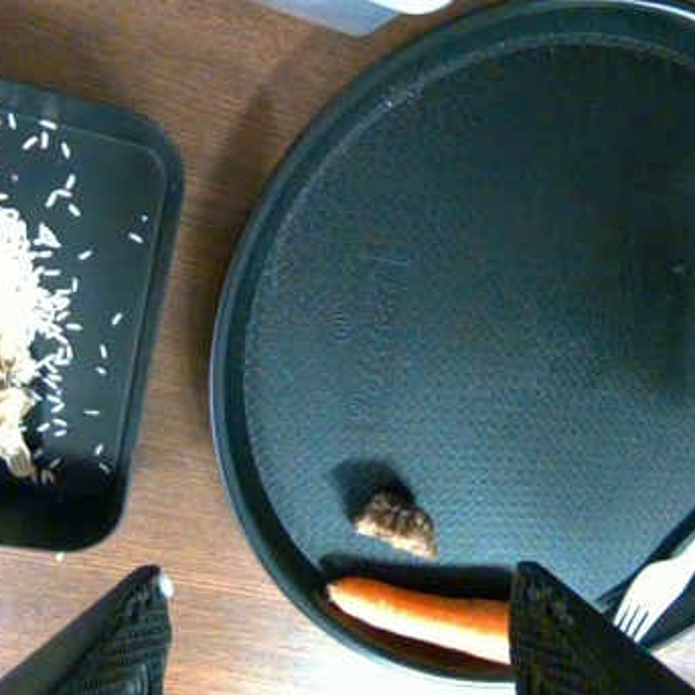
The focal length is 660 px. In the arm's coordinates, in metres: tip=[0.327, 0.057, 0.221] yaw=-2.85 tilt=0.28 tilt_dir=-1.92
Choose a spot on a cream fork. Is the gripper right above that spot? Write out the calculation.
Cream fork: at (659, 584)
Spot straight below the gripper: (261, 328)
Offset right in the picture: about 0.232 m
Offset up in the picture: about -0.160 m
Picture right, in the arm's axes = (cos(yaw), sin(yaw)) = (cos(-2.85), sin(-2.85)) = (-0.958, -0.287)
Picture up, in the arm's axes = (-sin(yaw), cos(yaw)) = (0.287, -0.958)
Move = offset right * picture right + offset up * picture up = 0.232 * (-0.958, -0.287) + (-0.160) * (0.287, -0.958) = (-0.268, 0.087) m
Target = tip + move = (0.327, 0.057) + (-0.268, 0.087) = (0.059, 0.144) m
Length of the move = sqrt((-0.268)^2 + 0.087^2) = 0.282 m
Lined up (within 0.02 m)? 0.282 >= 0.02, so no
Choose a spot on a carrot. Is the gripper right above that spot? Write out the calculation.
Carrot: at (460, 625)
Spot straight below the gripper: (261, 328)
Offset right in the picture: about 0.101 m
Offset up in the picture: about -0.159 m
Picture right, in the arm's axes = (cos(yaw), sin(yaw)) = (cos(-2.85), sin(-2.85)) = (-0.958, -0.287)
Picture up, in the arm's axes = (-sin(yaw), cos(yaw)) = (0.287, -0.958)
Move = offset right * picture right + offset up * picture up = 0.101 * (-0.958, -0.287) + (-0.159) * (0.287, -0.958) = (-0.142, 0.123) m
Target = tip + move = (0.327, 0.057) + (-0.142, 0.123) = (0.185, 0.180) m
Length of the move = sqrt((-0.142)^2 + 0.123^2) = 0.188 m
Lined up (within 0.02 m)? 0.188 >= 0.02, so no
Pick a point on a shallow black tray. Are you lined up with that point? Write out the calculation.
Shallow black tray: at (556, 284)
Spot straight below the gripper: (261, 328)
Offset right in the picture: about 0.149 m
Offset up in the picture: about 0.018 m
Picture right, in the arm's axes = (cos(yaw), sin(yaw)) = (cos(-2.85), sin(-2.85)) = (-0.958, -0.287)
Picture up, in the arm's axes = (-sin(yaw), cos(yaw)) = (0.287, -0.958)
Move = offset right * picture right + offset up * picture up = 0.149 * (-0.958, -0.287) + 0.018 * (0.287, -0.958) = (-0.138, -0.060) m
Target = tip + move = (0.327, 0.057) + (-0.138, -0.060) = (0.189, -0.003) m
Length of the move = sqrt((-0.138)^2 + (-0.060)^2) = 0.150 m
Lined up (within 0.02 m)? 0.150 >= 0.02, so no
